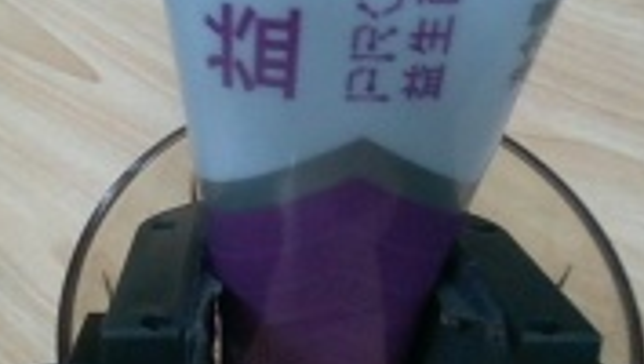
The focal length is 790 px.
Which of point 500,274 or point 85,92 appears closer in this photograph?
point 500,274

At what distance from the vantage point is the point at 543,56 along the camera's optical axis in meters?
0.274

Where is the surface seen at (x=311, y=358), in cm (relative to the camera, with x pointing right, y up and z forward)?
(-0.1, -1.9, 8.6)

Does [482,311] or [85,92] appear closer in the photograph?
[482,311]

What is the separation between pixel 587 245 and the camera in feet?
0.381

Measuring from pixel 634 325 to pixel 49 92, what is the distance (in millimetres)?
206

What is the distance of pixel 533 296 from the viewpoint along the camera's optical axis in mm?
81

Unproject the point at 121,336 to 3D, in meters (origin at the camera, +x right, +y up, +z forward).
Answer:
(-0.019, -0.014, 0.072)

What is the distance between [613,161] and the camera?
0.251 meters

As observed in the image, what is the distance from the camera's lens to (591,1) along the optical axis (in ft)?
0.945

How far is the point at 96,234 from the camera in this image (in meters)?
0.091

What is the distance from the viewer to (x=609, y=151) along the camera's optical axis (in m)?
0.253

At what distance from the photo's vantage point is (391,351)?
0.088 meters

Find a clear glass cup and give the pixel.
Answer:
[558, 252]

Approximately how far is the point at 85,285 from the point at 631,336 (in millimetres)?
68
